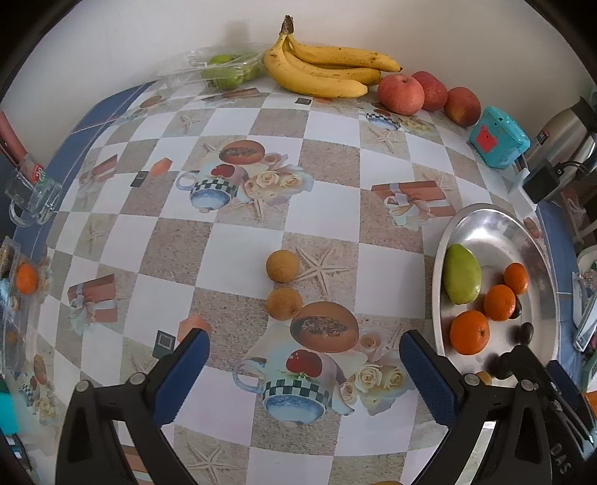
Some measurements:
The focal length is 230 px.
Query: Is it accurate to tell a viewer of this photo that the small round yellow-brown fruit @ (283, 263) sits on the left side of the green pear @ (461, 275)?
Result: Yes.
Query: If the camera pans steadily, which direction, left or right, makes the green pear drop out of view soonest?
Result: Left.
